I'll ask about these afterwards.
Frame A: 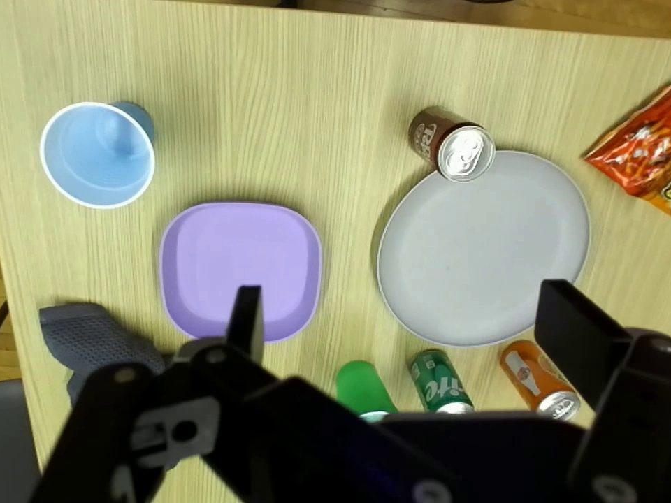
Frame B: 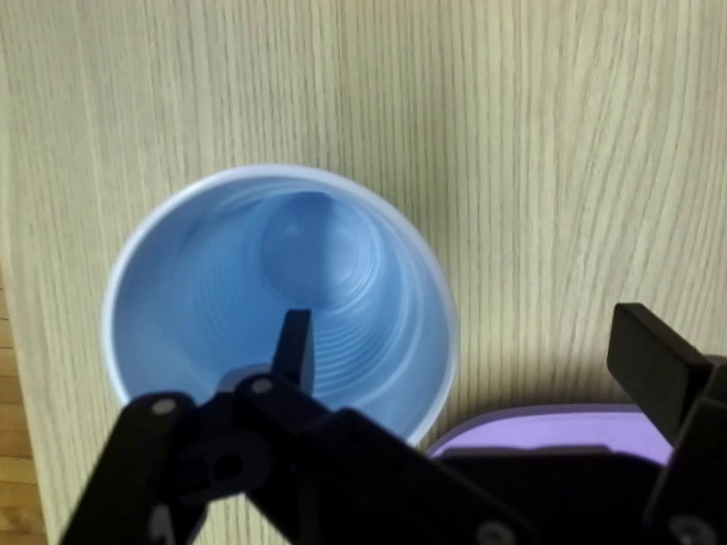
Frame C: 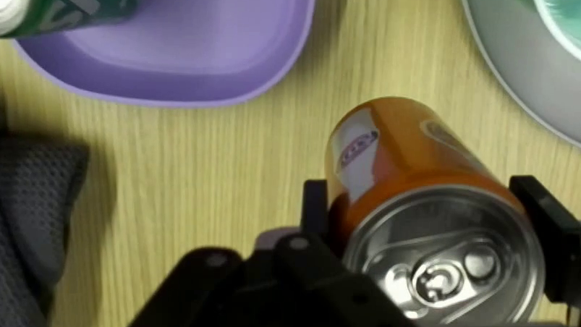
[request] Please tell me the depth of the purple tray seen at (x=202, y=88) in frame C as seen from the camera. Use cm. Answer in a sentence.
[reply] The purple tray seen at (x=202, y=88) in frame C is at a depth of 32.3 cm.
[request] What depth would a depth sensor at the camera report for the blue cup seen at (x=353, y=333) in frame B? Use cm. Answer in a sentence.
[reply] The blue cup seen at (x=353, y=333) in frame B sits 23.9 cm from the camera.
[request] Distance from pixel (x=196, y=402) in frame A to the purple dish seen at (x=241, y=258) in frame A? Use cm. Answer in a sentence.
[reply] Going straight from the purple dish seen at (x=241, y=258) in frame A to pixel (x=196, y=402) in frame A covers 49.8 cm.
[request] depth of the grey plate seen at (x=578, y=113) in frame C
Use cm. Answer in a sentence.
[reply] The camera is separated from the grey plate seen at (x=578, y=113) in frame C by 30.1 cm.
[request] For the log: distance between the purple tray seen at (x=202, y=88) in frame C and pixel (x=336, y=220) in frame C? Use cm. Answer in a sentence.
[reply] As the crow flies, the purple tray seen at (x=202, y=88) in frame C to pixel (x=336, y=220) in frame C is 19.8 cm.
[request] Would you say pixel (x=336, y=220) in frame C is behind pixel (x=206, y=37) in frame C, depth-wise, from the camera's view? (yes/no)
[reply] no
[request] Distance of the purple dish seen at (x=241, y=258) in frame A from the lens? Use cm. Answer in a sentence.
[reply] Seen from the camera, the purple dish seen at (x=241, y=258) in frame A lies at a depth of 60.2 cm.
